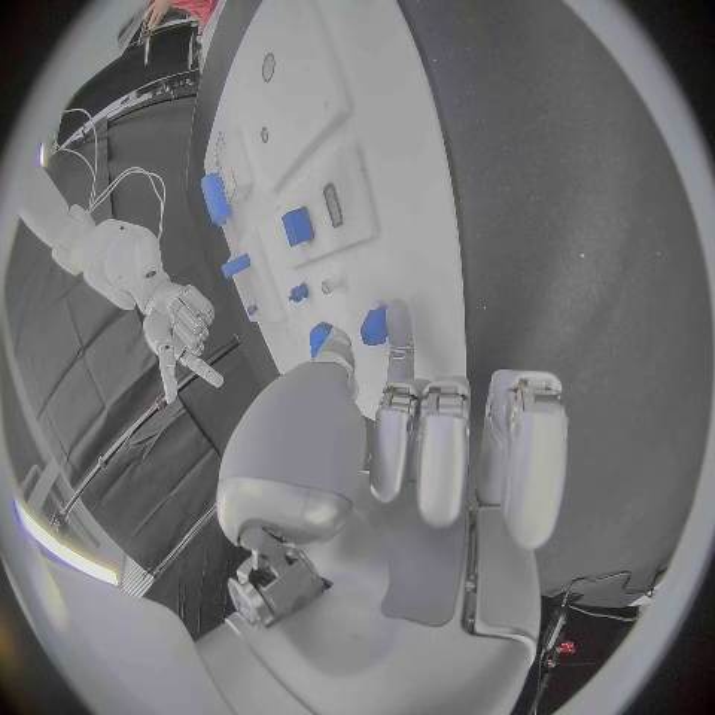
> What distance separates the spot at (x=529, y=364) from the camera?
I'd estimate 4 inches.
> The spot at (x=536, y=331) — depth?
The depth is 4 inches.
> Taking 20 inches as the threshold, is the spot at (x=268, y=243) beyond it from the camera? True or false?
False.
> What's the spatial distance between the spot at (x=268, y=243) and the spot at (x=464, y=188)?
Estimated: 9 inches.
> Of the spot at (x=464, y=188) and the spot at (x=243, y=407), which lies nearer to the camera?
I'd say the spot at (x=464, y=188).
